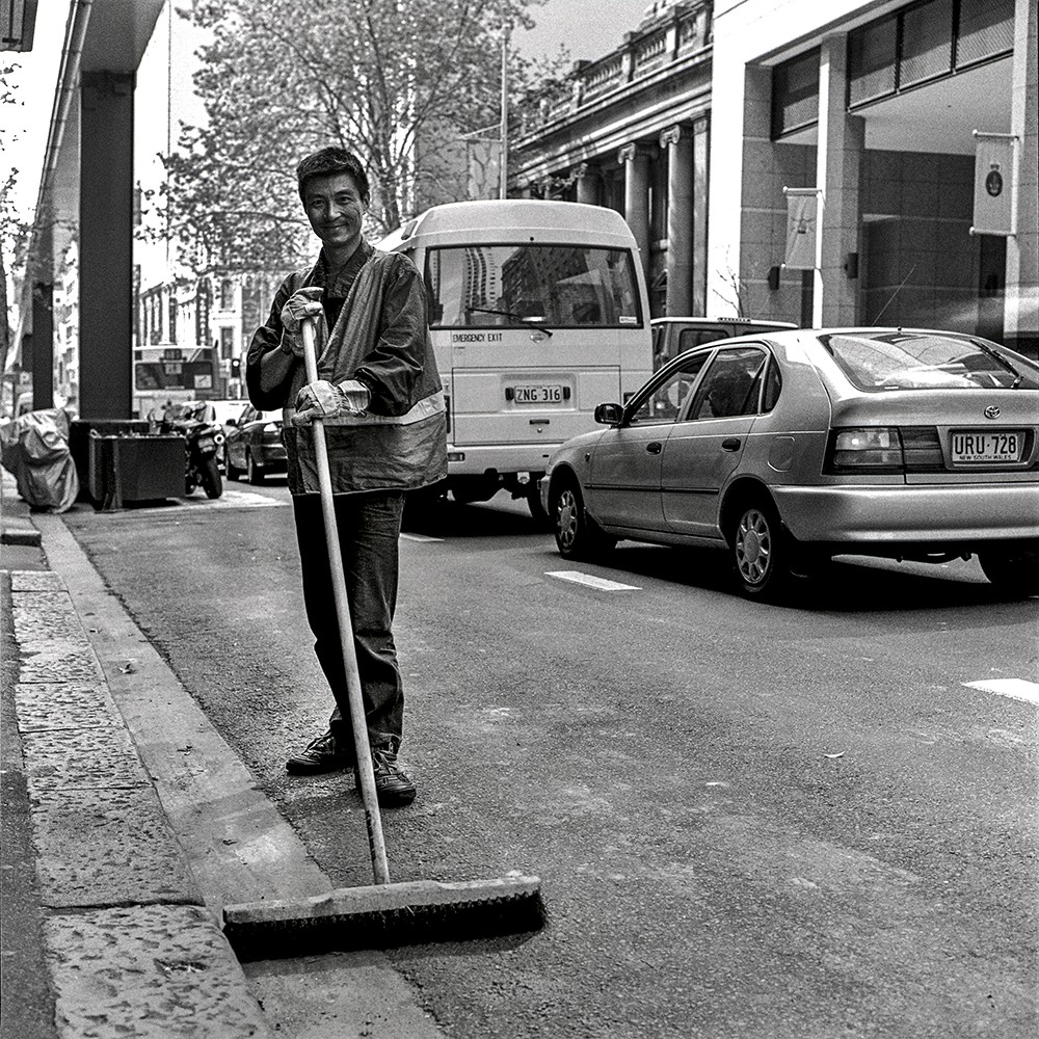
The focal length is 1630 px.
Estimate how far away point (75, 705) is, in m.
5.781
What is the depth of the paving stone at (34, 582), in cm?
982.8
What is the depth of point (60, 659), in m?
6.727
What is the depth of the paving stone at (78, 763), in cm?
495.3
